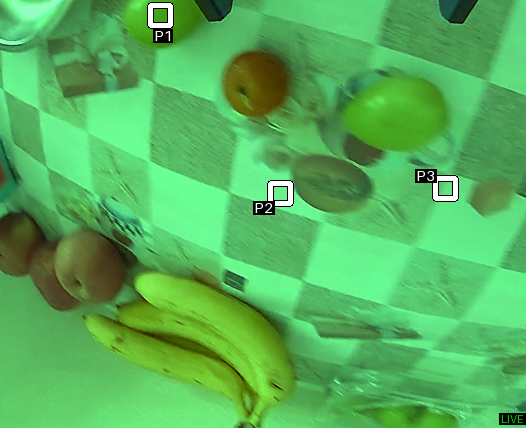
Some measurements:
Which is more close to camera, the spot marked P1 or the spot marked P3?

Should be the spot marked P1.

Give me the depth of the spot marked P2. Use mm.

It's about 249 mm away.

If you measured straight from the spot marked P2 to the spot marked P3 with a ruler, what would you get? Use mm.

Approximately 107 mm.

